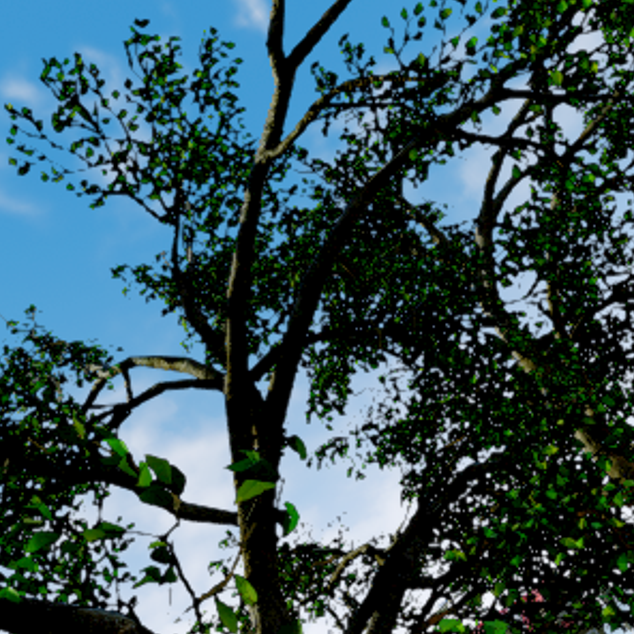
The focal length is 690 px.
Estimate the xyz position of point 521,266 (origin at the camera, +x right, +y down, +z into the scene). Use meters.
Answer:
(2.35, -0.59, 7.52)

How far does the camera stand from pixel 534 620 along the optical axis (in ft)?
14.7

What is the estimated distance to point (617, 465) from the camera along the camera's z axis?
2167cm

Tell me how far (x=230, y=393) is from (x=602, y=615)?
368 cm

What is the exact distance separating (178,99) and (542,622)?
18.6ft

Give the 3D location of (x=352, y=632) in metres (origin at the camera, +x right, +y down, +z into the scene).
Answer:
(0.34, 2.60, 5.93)

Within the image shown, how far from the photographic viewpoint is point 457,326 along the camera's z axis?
7.89 metres

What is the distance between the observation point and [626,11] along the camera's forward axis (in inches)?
371

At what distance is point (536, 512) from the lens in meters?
4.78

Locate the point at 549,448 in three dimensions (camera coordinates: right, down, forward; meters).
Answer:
(1.44, 0.79, 4.13)

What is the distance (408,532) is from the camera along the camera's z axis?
6014 mm

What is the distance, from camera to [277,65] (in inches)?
235

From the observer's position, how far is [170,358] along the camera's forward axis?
906 cm

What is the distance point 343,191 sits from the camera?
2419cm
